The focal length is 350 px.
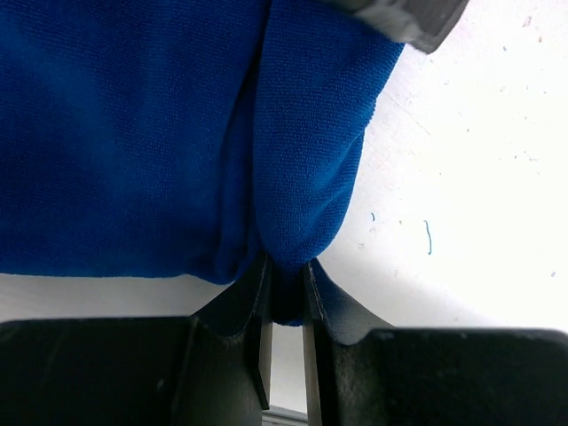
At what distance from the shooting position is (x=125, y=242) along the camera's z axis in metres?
0.152

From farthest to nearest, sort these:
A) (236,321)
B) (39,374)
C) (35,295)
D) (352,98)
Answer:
(35,295), (352,98), (236,321), (39,374)

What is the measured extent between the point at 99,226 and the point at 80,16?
81 millimetres

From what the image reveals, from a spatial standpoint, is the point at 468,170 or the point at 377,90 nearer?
the point at 377,90

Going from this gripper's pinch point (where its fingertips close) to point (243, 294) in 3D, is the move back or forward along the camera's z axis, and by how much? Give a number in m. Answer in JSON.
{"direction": "back", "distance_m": 0.053}

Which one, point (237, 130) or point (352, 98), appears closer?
point (352, 98)

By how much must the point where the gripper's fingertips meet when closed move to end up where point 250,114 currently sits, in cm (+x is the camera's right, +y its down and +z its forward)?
(-1.6, -6.3, 0.2)

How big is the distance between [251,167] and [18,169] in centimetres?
9.2

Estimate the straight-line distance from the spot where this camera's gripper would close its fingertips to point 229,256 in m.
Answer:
0.028

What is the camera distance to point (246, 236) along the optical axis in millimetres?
155

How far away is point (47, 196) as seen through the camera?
0.140m

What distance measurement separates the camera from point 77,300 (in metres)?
0.154

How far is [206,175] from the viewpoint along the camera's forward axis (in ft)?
0.506

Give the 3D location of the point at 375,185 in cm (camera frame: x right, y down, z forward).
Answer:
(4.6, -1.8, 19.2)

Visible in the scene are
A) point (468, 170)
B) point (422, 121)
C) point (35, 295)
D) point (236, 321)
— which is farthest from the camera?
point (468, 170)

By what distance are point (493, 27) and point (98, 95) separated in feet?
0.669

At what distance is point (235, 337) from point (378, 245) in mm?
153

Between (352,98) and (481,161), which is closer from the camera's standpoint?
(352,98)

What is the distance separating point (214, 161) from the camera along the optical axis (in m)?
0.153

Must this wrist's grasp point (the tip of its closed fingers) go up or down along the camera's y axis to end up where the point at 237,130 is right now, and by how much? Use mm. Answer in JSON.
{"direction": "up", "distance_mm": 56}

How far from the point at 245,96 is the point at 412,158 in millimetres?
100

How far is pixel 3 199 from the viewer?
0.135 m

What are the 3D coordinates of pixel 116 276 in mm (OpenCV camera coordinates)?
(-79, 26, 156)

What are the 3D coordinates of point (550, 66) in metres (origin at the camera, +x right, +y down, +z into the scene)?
(0.159, -0.093, 0.211)

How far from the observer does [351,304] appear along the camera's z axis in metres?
0.090

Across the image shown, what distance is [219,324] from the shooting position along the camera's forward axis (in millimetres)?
75

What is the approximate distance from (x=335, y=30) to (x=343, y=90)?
2.1cm
